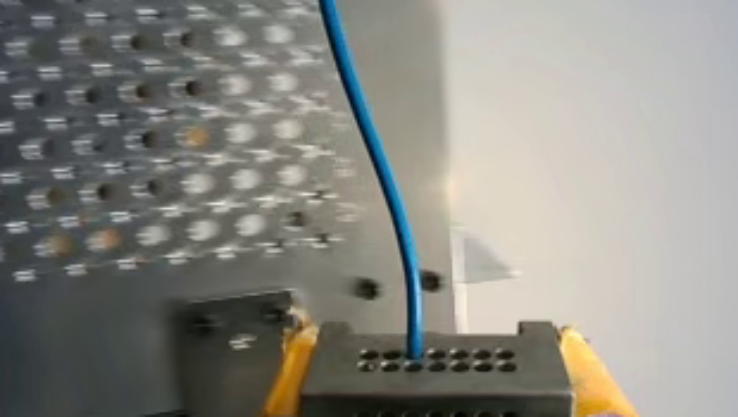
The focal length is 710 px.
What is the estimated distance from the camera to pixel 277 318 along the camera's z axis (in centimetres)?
31.9

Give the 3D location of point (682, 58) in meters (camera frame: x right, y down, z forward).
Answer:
(0.153, -0.073, 0.346)

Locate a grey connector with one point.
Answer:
(436, 380)

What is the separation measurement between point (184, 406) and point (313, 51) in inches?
6.51

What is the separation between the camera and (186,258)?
1.039 ft

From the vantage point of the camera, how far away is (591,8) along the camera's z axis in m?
0.338

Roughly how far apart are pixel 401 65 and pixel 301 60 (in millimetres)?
44

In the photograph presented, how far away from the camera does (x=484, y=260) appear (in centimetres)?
34.5

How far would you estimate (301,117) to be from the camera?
0.320 meters

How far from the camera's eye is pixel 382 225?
0.327 meters

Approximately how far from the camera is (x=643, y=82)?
0.344 metres

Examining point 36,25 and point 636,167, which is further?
point 636,167

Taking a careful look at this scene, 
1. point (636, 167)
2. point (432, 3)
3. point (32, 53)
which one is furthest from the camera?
point (636, 167)

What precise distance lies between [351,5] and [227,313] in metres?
0.144

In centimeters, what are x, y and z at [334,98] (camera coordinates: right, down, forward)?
(-1.5, -4.8, 32.2)

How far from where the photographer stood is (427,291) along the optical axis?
331 mm

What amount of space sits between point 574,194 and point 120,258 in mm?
210

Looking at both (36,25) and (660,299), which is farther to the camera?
(660,299)
